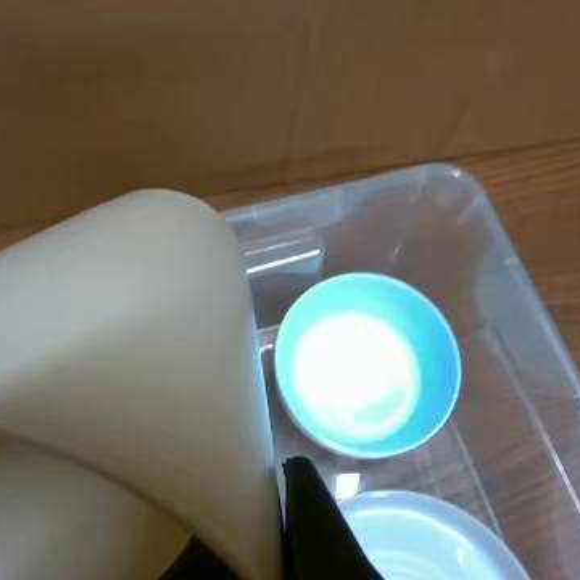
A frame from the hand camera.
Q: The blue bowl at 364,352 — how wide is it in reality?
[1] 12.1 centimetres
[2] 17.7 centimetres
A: 1
